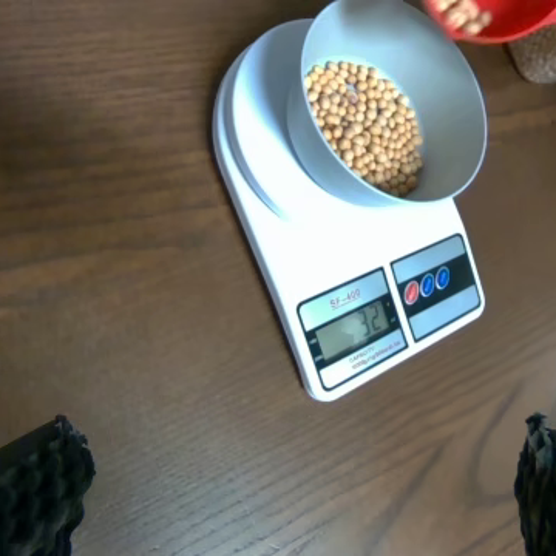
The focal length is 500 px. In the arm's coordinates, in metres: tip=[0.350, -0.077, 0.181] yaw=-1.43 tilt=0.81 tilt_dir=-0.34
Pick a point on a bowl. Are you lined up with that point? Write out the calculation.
Bowl: at (374, 33)
Going straight down, the gripper lands at: (145, 421)
Gap right in the picture ≈ 0.101 m
Gap up in the picture ≈ 0.223 m
Picture right, in the arm's axes = (cos(yaw), sin(yaw)) = (cos(-1.43), sin(-1.43)) = (0.140, -0.990)
Picture up, in the arm's axes = (-sin(yaw), cos(yaw)) = (0.990, 0.140)
Move = gap right × picture right + gap up × picture up = 0.101 × (0.140, -0.990) + 0.223 × (0.990, 0.140) = (0.235, -0.069) m
New position = tip + move = (0.350, -0.077) + (0.235, -0.069) = (0.585, -0.146) m
Distance to move = √(0.235² + (-0.069)²) = 0.245 m
Lined up (within 0.02 m)? 0.245 ≥ 0.02, so no
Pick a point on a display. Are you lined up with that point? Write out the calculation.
Display: at (363, 323)
Going straight down, the gripper lands at: (145, 421)
Gap right in the picture ≈ 0.122 m
Gap up in the picture ≈ 0.058 m
Picture right, in the arm's axes = (cos(yaw), sin(yaw)) = (cos(-1.43), sin(-1.43)) = (0.140, -0.990)
Picture up, in the arm's axes = (-sin(yaw), cos(yaw)) = (0.990, 0.140)
Move = gap right × picture right + gap up × picture up = 0.122 × (0.140, -0.990) + 0.058 × (0.990, 0.140) = (0.075, -0.113) m
New position = tip + move = (0.350, -0.077) + (0.075, -0.113) = (0.425, -0.190) m
Distance to move = √(0.075² + (-0.113)²) = 0.136 m
Lined up (within 0.02 m)? 0.136 ≥ 0.02, so no
